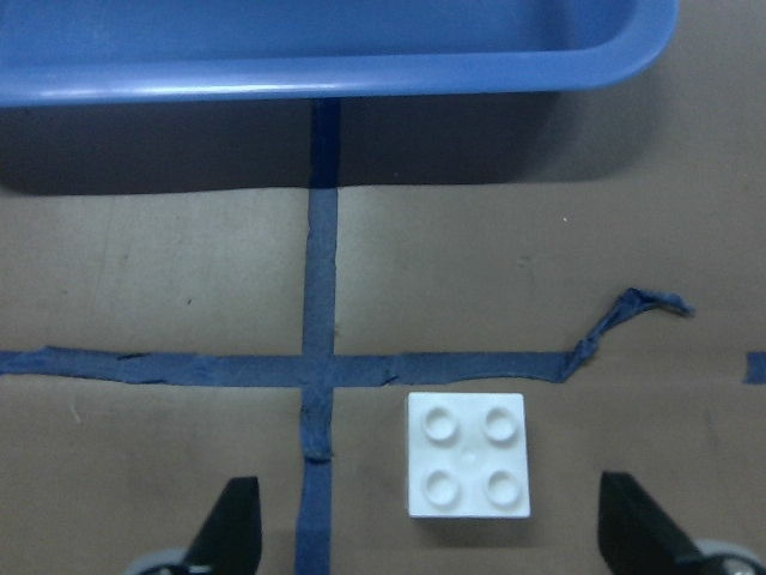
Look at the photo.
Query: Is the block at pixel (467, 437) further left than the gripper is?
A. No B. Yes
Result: A
